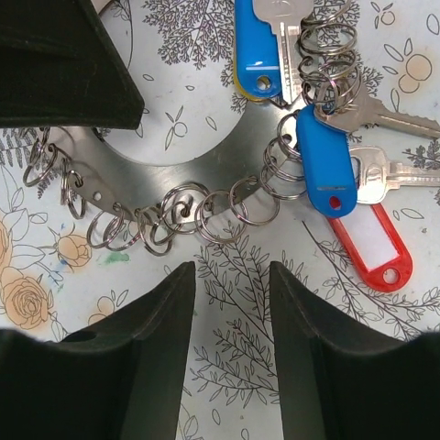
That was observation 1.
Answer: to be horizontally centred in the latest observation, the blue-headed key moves left.
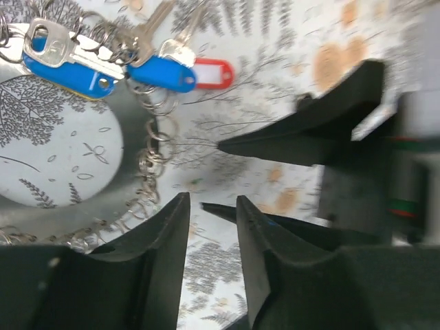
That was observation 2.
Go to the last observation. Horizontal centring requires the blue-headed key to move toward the right.
